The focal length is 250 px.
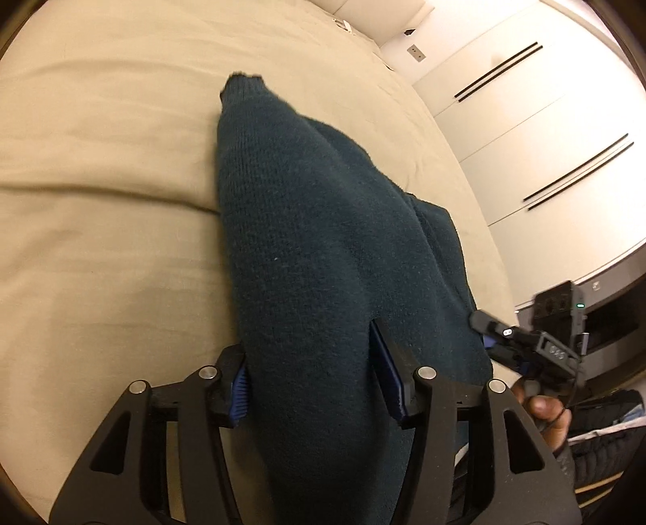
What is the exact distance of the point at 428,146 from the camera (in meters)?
0.703

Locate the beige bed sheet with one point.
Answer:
(101,202)

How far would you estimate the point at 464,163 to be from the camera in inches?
59.27

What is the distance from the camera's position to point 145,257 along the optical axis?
154 millimetres

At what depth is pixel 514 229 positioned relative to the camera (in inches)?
51.98

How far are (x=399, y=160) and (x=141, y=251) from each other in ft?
1.665

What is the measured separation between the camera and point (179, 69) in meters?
0.231

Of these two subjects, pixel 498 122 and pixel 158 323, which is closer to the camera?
pixel 158 323

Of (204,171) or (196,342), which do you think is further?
(204,171)

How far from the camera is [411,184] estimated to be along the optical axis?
47.5 cm

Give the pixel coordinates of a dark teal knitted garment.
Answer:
[307, 242]

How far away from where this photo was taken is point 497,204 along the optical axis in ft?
4.541

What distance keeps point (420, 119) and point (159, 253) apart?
1.037m

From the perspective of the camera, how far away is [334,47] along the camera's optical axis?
2.196 ft

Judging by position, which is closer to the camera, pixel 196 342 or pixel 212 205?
pixel 196 342

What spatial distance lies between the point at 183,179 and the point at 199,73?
8.22 inches

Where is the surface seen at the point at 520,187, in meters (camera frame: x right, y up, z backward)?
(1.408, 0.523, -1.240)

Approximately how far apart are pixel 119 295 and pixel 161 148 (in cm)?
14.4

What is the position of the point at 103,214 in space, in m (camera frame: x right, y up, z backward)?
(-0.164, 0.038, -0.140)
